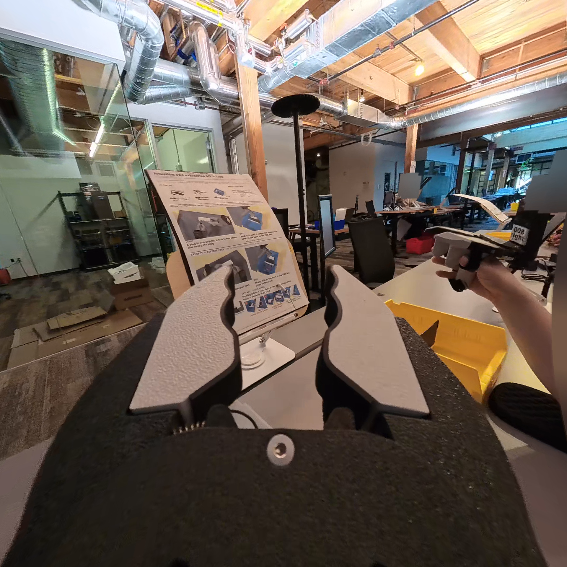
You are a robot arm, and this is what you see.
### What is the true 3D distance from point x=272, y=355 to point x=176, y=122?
Best guess: 4143 millimeters.

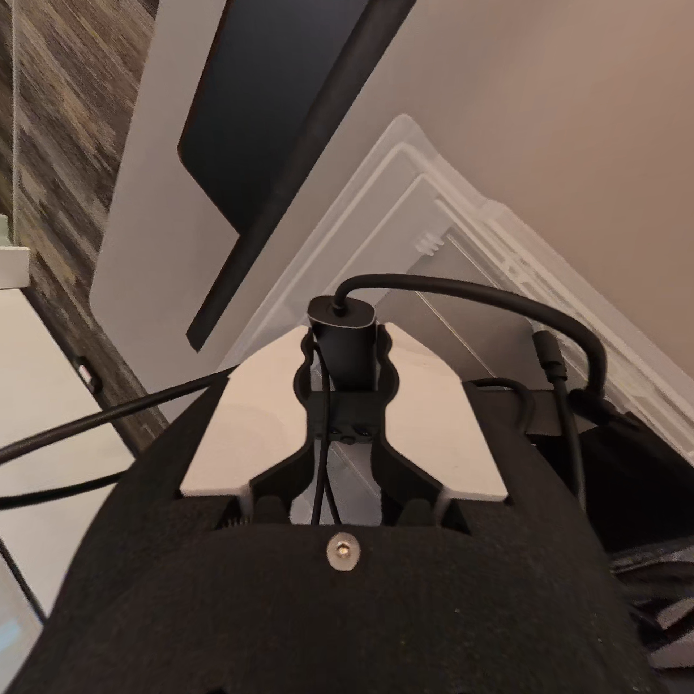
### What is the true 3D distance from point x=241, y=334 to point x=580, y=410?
Best guess: 249 millimeters.

